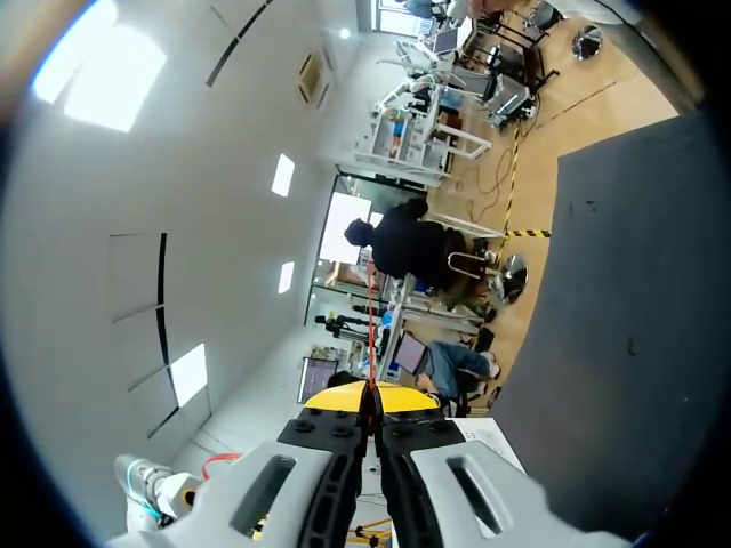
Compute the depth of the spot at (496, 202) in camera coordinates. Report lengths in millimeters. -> Approximately 1991 mm.
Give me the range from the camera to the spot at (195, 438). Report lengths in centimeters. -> Depth: 186 cm.
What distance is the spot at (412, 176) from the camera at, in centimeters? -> Roughly 440 cm from the viewpoint.
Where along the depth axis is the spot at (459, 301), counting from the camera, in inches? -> Estimated at 64 in.
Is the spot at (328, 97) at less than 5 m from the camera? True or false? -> True.
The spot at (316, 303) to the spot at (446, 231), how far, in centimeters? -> About 501 cm, straight-line.
